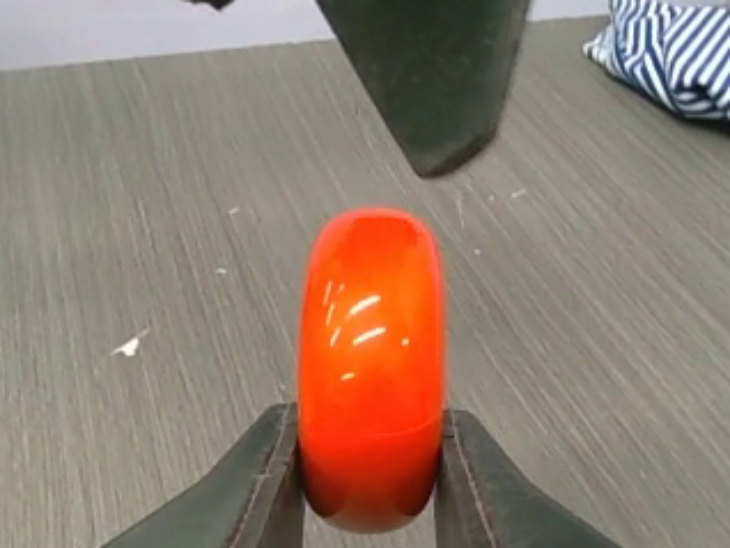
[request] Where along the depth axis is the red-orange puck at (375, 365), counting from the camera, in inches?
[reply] The red-orange puck at (375, 365) sits about 4.8 inches away.
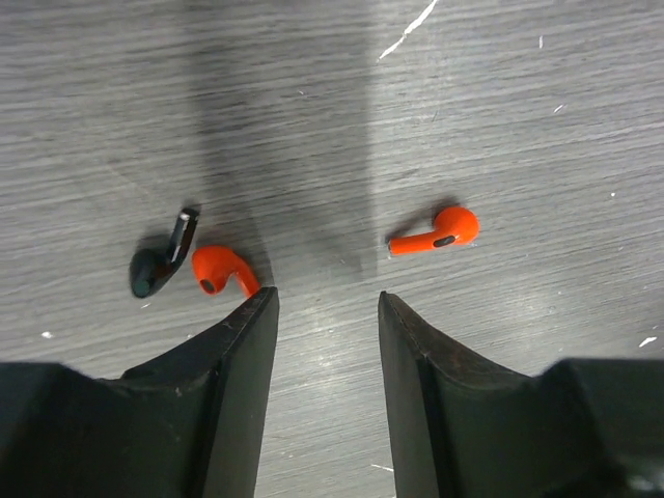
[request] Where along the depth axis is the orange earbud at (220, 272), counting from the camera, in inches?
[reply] The orange earbud at (220, 272) sits about 5.1 inches away.
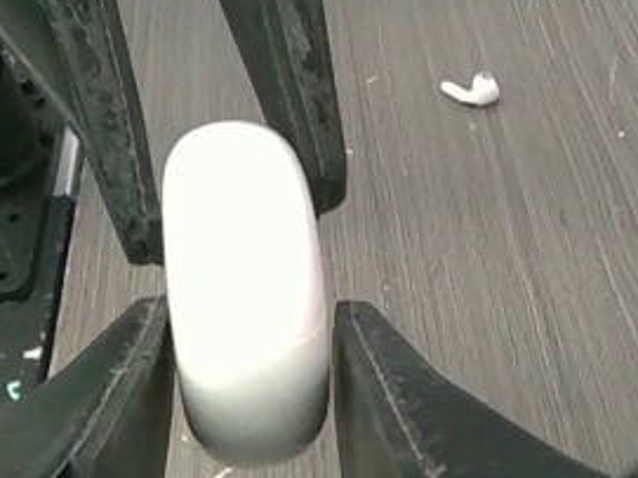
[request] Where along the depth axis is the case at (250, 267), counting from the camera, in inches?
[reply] The case at (250, 267) sits about 4.5 inches away.
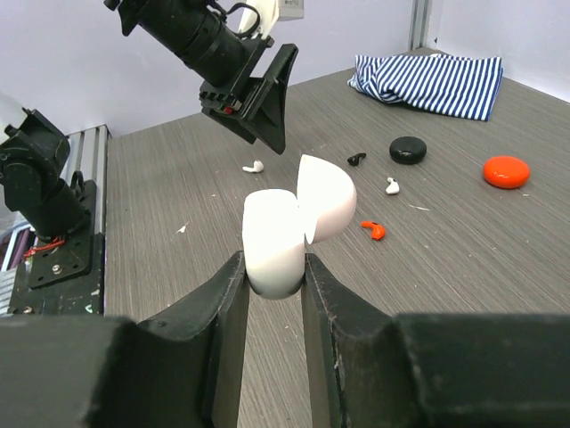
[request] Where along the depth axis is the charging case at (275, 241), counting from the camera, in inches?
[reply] The charging case at (275, 241) sits about 4.4 inches away.
